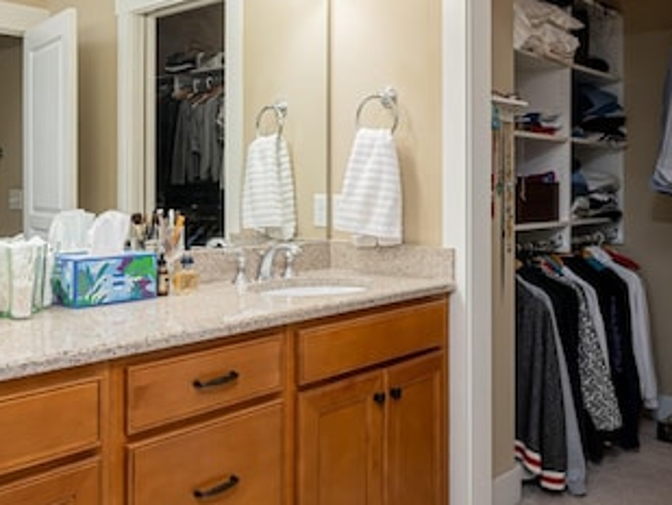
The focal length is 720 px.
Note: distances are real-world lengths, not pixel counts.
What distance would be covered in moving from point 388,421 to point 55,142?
118cm

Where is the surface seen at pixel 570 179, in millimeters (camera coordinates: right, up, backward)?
(1137, 353, -3340)

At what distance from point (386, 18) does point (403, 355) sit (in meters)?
1.13

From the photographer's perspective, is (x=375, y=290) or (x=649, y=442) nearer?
(x=375, y=290)

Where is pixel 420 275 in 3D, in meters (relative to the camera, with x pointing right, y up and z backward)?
(0.28, -0.07, -2.31)

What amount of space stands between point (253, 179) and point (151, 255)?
0.57 metres

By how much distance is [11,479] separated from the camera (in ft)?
4.36

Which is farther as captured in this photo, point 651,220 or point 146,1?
point 651,220

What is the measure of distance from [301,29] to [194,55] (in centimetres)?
43

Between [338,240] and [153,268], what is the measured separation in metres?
0.79

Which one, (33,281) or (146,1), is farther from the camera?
(146,1)

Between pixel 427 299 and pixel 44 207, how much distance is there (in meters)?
1.09

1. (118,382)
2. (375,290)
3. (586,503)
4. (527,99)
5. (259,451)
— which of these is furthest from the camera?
(527,99)

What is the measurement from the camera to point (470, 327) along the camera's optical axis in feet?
7.27

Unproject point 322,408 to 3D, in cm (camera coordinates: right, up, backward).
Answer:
(-3, -39, -186)

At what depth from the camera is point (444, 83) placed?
7.18ft

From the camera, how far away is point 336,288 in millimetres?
2271

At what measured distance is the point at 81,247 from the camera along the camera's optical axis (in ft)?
6.58

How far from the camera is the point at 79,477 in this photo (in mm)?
1415

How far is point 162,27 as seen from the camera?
220 centimetres

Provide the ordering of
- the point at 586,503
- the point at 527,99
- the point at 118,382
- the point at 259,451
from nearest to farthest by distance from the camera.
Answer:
1. the point at 118,382
2. the point at 259,451
3. the point at 586,503
4. the point at 527,99

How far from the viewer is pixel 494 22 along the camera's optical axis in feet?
8.13

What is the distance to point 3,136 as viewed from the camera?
1.90 meters
